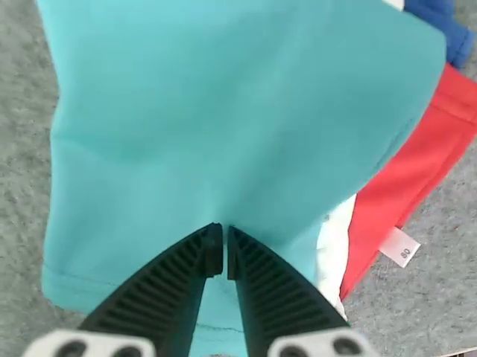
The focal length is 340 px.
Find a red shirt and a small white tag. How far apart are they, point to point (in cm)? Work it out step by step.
Red shirt: pixel (407, 172), depth ≈ 17.5 cm
Small white tag: pixel (403, 248), depth ≈ 18.4 cm
Offset in the image plane ≈ 4.1 cm
Depth offset = 18.4 - 17.5 = 0.9 cm
Total distance = √(offset in the image plane² + depth offset²) = √(4.1² + 0.9²) = 4.2 cm
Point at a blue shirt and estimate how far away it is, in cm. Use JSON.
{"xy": [440, 22], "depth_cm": 17.1}
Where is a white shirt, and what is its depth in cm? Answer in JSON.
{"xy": [331, 245], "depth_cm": 16.9}
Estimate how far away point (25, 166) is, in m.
0.189
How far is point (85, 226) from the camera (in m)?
0.153
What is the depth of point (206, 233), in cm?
12.4
